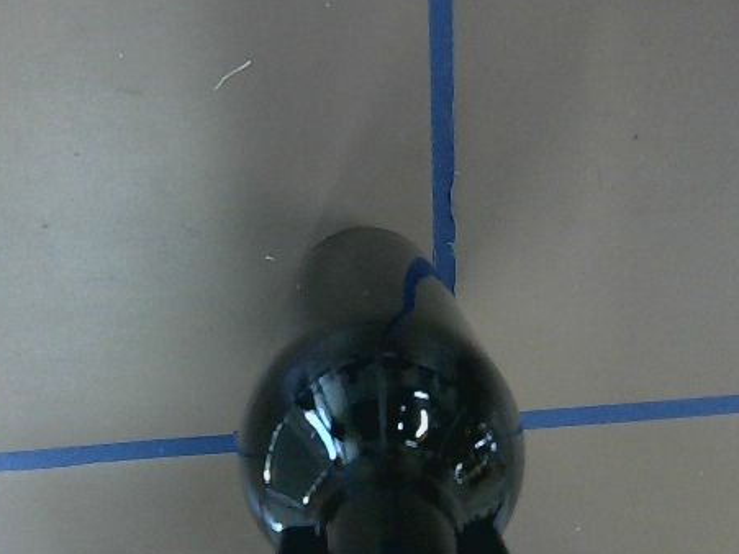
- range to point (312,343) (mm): 200
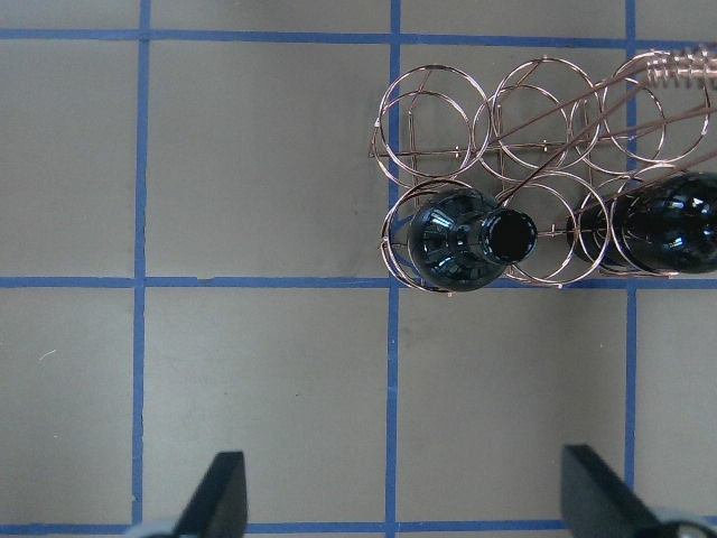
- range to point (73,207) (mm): 495
